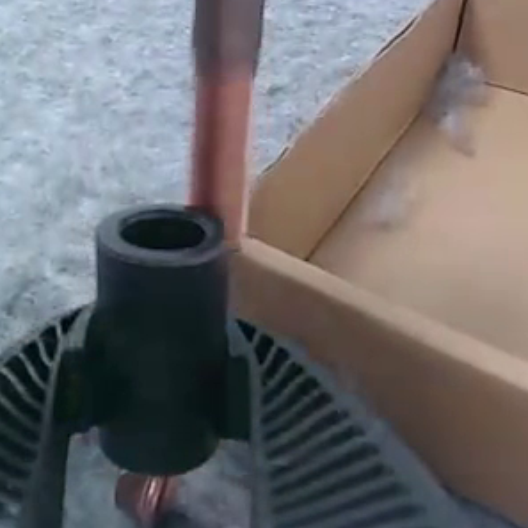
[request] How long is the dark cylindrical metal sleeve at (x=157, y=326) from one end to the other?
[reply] I make the dark cylindrical metal sleeve at (x=157, y=326) about 4 centimetres.
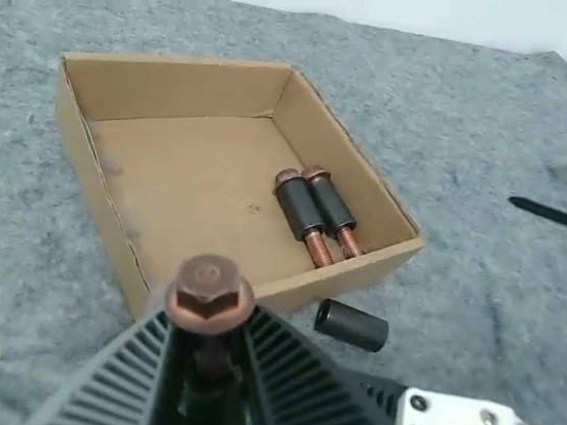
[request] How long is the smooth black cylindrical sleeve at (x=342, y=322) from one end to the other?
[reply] I make the smooth black cylindrical sleeve at (x=342, y=322) about 4 centimetres.
